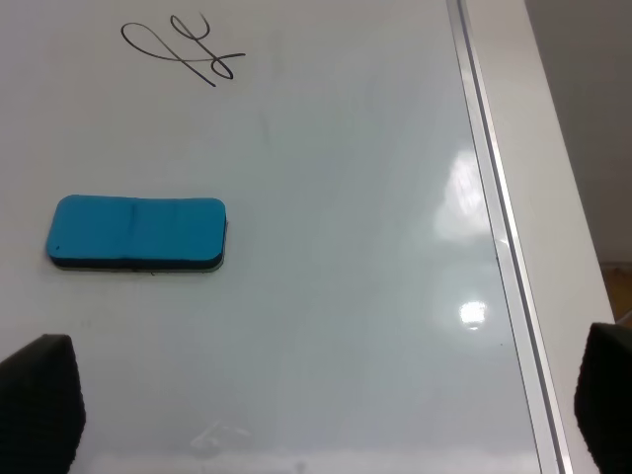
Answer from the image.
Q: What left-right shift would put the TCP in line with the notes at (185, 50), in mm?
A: That's 112 millimetres left.
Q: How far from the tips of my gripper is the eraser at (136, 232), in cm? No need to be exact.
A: About 28 centimetres straight-line.
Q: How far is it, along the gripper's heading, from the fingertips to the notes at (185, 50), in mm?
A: The notes at (185, 50) is 432 millimetres ahead.
